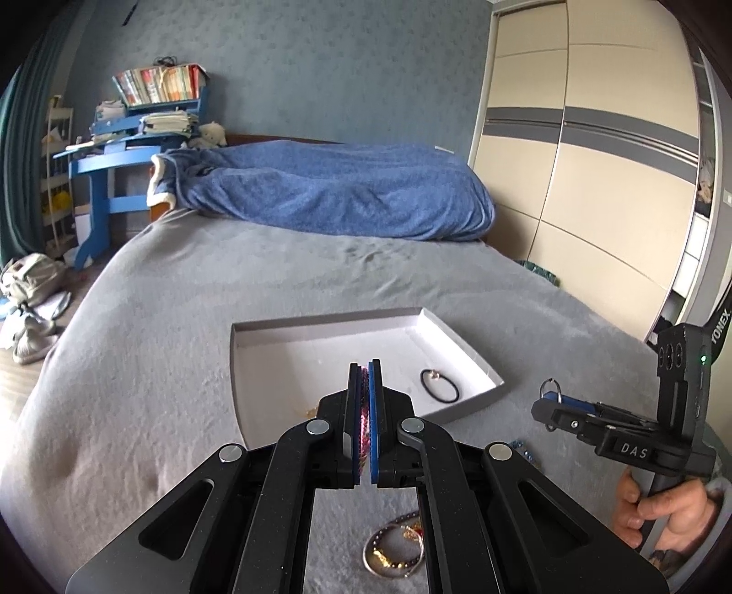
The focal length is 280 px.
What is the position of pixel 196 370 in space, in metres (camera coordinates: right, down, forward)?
(-0.198, 0.081, 0.280)

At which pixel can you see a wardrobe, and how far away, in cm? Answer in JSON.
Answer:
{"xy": [585, 160], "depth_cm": 100.9}

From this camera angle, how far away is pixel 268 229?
2.765 ft

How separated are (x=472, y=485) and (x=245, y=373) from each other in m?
0.291

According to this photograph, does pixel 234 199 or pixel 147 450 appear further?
pixel 234 199

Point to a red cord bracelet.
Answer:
(364, 420)

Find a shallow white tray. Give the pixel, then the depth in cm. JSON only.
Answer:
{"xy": [256, 360], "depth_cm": 32.0}

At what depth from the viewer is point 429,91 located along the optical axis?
61.03 inches

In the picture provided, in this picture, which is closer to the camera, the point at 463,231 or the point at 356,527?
the point at 356,527

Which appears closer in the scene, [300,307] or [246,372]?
[246,372]

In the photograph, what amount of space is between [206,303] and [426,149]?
4.121 ft

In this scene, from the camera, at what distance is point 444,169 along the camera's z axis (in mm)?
1079

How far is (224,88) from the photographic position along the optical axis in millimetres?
1162

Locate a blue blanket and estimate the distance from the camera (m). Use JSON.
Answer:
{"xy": [330, 192], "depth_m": 0.954}

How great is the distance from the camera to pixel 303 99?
137.4cm

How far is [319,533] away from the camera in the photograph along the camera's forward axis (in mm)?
158

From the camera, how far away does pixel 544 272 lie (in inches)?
49.63

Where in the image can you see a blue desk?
(119,151)

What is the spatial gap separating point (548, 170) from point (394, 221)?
43.29 inches

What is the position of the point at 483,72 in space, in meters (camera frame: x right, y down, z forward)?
(0.931, -1.818, 1.529)

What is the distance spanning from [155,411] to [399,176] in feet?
3.697

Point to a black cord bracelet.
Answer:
(438,386)

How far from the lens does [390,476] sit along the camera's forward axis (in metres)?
0.066
